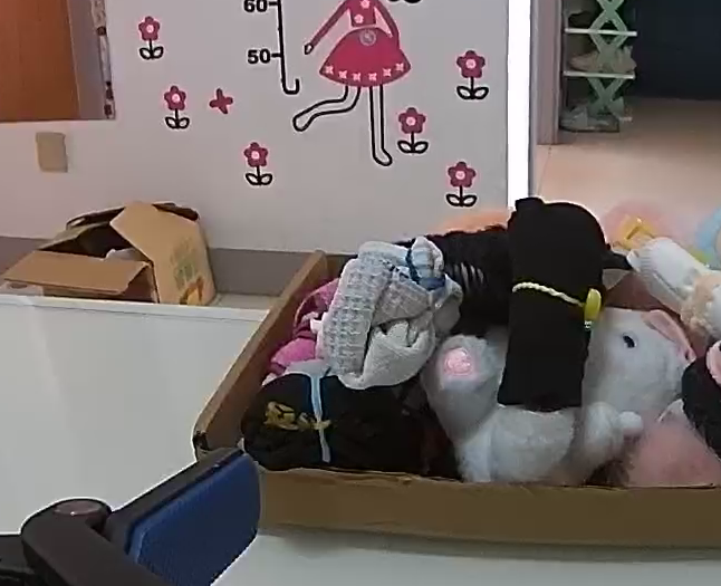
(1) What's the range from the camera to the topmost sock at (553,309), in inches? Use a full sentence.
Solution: Seen from the camera, the topmost sock at (553,309) lies at a depth of 13.0in.
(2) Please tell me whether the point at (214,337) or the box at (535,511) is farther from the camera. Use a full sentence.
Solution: From the camera's viewpoint, the farther of the point at (214,337) and the box at (535,511) is the point at (214,337).
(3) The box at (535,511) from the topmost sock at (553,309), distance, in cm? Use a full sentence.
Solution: A straight line from the box at (535,511) to the topmost sock at (553,309) would be 8.7cm long.
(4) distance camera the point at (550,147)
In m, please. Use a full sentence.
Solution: Looking through the camera, the point at (550,147) is about 2.477m away.
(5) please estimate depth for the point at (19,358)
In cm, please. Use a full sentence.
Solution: The camera sees the point at (19,358) at a depth of 56.2cm.
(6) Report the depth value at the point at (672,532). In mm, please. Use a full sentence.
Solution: From where the picture was taken, the point at (672,532) is about 329mm away.
